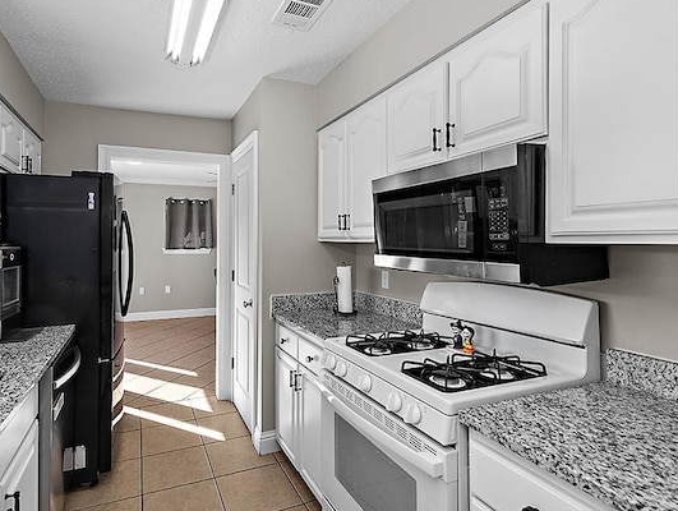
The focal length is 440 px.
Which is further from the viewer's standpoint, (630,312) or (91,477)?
(91,477)

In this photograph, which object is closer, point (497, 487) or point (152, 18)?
point (497, 487)

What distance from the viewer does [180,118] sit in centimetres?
359

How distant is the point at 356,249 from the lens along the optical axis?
3026 millimetres

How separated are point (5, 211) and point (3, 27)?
94 centimetres

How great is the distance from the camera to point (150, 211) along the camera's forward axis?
7.07 metres

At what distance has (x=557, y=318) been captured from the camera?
1560 millimetres

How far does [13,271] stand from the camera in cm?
207

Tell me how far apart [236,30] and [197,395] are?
300cm

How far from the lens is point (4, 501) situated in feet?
3.97

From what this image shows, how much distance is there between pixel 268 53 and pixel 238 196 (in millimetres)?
1275

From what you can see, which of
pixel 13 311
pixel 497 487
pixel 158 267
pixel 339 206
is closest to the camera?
pixel 497 487

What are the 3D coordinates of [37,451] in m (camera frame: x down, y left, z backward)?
(0.77, 1.19, -1.67)

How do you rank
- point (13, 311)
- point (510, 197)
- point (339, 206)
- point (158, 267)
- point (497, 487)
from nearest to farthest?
point (497, 487)
point (510, 197)
point (13, 311)
point (339, 206)
point (158, 267)

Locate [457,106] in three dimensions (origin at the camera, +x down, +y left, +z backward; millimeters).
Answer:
(-583, -461, -1731)

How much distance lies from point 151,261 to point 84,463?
512cm

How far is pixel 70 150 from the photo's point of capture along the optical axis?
3221 mm

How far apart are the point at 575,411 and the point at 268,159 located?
7.19ft

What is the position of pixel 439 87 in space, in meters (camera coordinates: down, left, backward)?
(-0.69, -0.41, -1.82)

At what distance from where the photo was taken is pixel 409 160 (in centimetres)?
202

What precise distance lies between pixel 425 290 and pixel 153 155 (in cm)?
252

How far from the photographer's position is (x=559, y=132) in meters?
1.34

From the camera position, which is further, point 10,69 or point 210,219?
point 210,219
